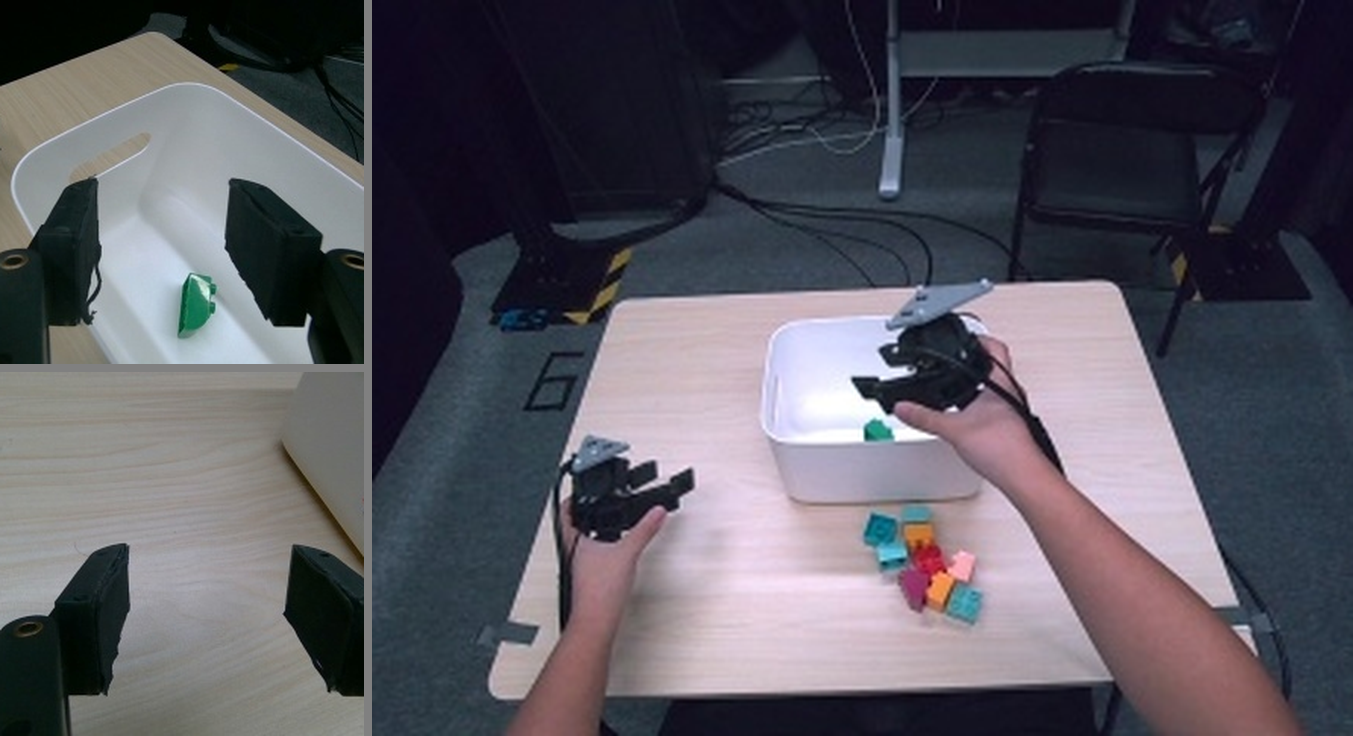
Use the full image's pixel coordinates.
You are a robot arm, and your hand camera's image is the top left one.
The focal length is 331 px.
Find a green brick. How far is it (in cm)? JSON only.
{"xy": [196, 302], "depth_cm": 27.6}
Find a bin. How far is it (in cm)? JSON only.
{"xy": [40, 163], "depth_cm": 22.7}
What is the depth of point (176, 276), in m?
0.318
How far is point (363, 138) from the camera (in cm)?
138.5
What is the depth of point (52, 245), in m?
0.070
